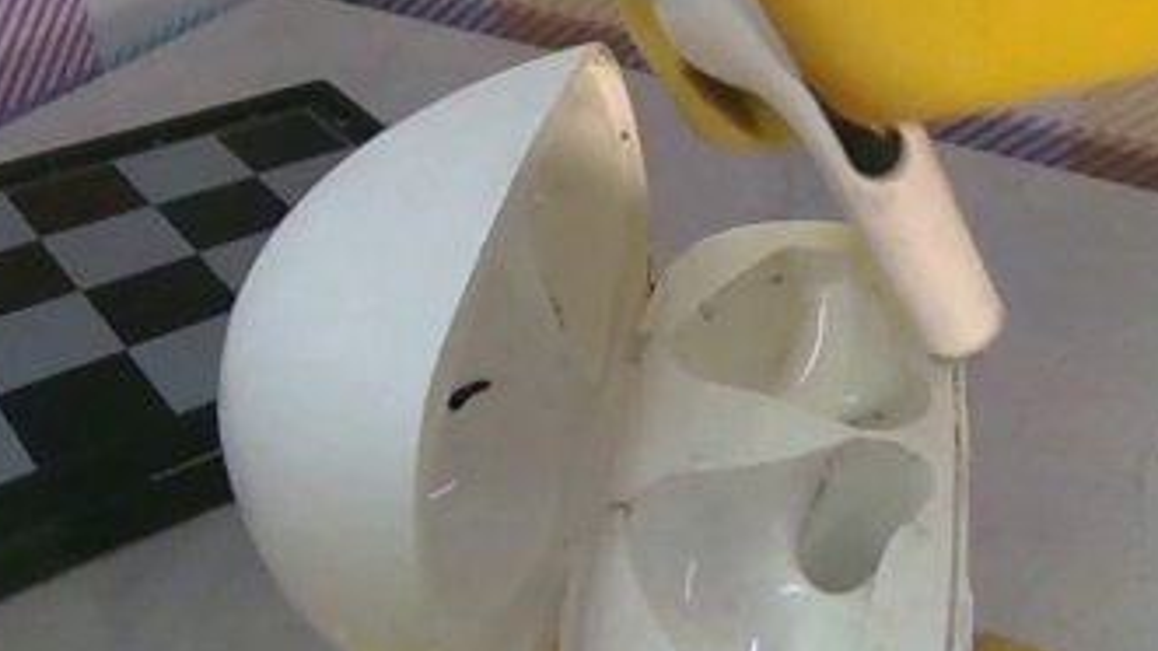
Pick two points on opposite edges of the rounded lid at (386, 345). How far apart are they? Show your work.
Physical span ≈ 2.1 cm
Opposite edges: (235, 304), (612, 408)
Span in pixels = sqrt((612 - 235)^2 + (408 - 304)^2) = 391 px
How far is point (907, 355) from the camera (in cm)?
8.0
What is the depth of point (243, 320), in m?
0.066
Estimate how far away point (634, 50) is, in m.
0.792
